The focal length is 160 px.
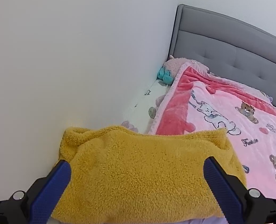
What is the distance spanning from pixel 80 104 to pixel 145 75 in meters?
0.63

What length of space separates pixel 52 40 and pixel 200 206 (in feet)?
1.68

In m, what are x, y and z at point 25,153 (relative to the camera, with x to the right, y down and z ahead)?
(-0.270, 0.097, 0.316)

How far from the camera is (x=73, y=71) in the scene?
413mm

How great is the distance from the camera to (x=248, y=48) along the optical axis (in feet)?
4.36

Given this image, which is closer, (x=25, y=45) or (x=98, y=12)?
(x=25, y=45)

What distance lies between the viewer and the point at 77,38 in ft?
1.25

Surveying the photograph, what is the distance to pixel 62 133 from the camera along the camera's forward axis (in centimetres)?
44.1

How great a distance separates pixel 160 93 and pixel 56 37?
89.7 centimetres

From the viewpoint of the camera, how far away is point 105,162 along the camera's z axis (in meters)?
0.38

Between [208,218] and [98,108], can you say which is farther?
[98,108]

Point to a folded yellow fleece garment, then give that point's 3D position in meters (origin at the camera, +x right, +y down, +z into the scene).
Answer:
[140,173], at (0.006, 0.141, 0.358)

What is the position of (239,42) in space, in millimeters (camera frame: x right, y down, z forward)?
(1022, -707, 1315)

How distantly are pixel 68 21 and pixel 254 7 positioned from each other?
2230 mm

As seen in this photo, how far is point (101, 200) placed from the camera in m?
0.33

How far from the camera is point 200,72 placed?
4.029 ft

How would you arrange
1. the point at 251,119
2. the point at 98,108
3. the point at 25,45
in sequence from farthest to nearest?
the point at 251,119
the point at 98,108
the point at 25,45

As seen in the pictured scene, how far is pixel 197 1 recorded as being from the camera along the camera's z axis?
1.59 meters
